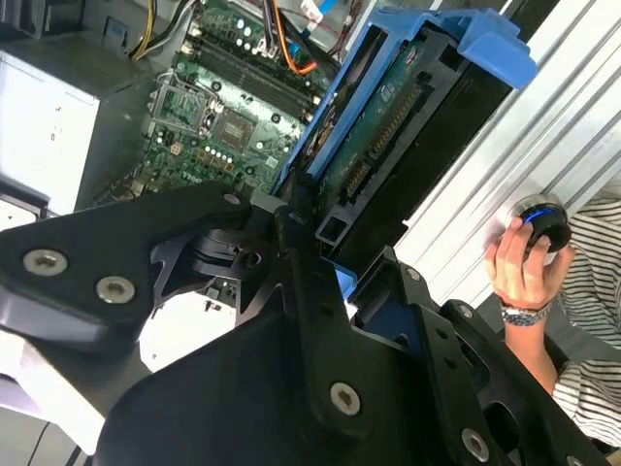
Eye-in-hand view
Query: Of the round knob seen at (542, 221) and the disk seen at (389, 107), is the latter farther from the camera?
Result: No.
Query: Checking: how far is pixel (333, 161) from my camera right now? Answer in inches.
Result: 6.1 in.
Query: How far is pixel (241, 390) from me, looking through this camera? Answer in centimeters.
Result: 6.4 cm.
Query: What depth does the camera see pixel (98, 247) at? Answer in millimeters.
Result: 72 mm.
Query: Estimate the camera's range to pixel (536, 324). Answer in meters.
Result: 0.574 m.
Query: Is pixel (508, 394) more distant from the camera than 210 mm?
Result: No.
